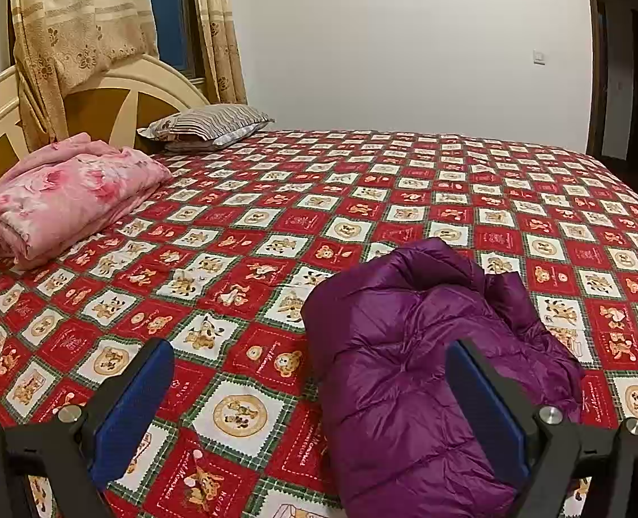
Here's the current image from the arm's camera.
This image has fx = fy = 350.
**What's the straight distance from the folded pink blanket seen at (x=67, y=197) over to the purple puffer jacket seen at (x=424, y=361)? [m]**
0.769 metres

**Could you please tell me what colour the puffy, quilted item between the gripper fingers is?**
It is purple.

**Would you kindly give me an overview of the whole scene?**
This is a bedroom with a large bed covered in a checked, bear-print sheet. A quilted, puffy item lies near the gripper, while a floral blanket and stacked pillows rest towards the headboard. Patterned curtains hang beside a window, and a plain wall with a switch is in the background.

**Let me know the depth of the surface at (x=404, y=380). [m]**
0.265 metres

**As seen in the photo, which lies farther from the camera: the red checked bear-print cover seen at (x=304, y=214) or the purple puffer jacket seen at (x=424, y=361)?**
The red checked bear-print cover

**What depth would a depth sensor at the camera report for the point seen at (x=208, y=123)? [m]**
1.303 metres

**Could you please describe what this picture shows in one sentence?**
The picture shows a bed with a patterned cover, on which there are a folded puffy garment, a floral blanket and pillows, with two gripper fingers in the foreground.

